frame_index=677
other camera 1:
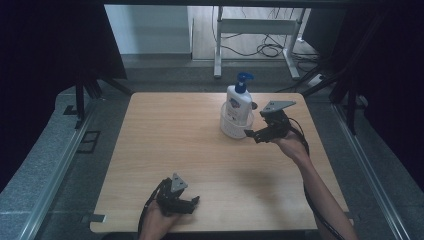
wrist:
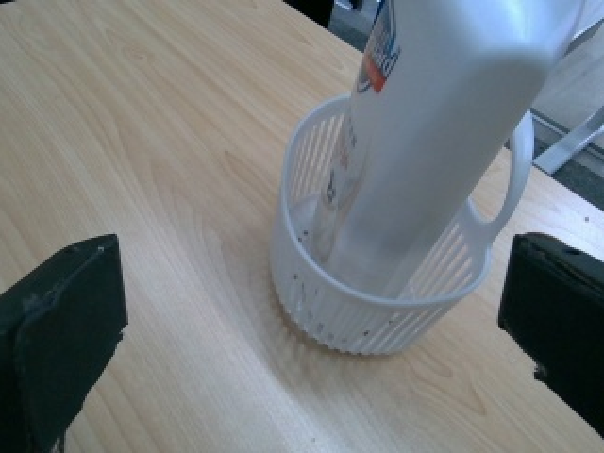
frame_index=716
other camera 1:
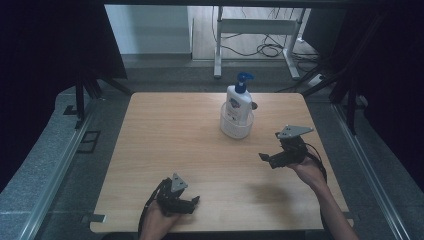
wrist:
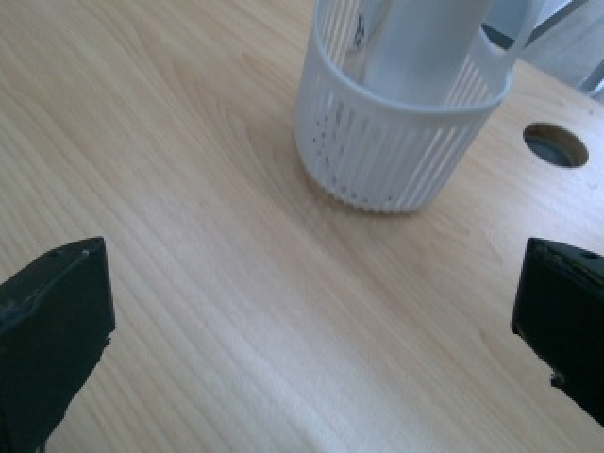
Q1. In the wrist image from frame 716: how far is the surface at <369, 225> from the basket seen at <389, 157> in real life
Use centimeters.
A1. 5.8 centimetres

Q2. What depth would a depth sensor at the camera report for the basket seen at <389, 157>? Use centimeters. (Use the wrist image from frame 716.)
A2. 21.5 centimetres

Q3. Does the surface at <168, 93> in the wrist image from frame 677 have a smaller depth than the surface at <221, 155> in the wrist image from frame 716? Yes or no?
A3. No

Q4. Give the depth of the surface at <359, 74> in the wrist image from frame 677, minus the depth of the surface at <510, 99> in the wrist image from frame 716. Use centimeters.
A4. -19.6 centimetres

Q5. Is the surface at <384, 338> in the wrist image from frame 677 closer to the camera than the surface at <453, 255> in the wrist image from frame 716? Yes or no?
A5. Yes

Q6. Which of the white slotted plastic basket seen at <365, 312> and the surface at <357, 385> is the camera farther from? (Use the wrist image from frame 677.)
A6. The surface at <357, 385>

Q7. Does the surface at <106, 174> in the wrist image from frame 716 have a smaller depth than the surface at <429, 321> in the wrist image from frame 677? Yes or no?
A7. No

